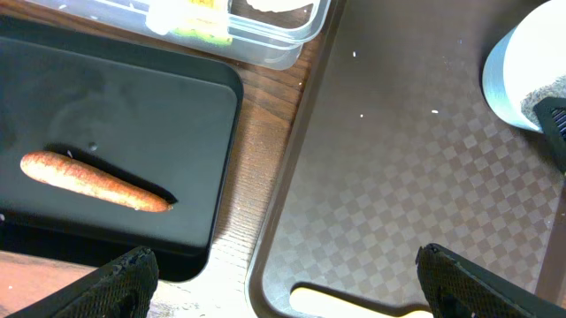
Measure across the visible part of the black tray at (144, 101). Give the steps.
Real size ≈ 20.4 cm
Edges: (78, 263), (124, 42)
Apparent size = √((124 - 78)² + (263 - 42)²) = 226 px
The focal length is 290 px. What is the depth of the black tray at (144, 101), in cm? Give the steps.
Distance from the camera = focal length × real size / apparent size = 290 × 20.4 / 226 = 26.2 cm
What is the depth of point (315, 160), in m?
0.282
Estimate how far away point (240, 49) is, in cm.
25.3
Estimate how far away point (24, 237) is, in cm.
25.8
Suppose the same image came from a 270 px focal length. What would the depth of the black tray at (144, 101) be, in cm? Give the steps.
Distance from the camera = focal length × real size / apparent size = 270 × 20.4 / 226 = 24.4 cm
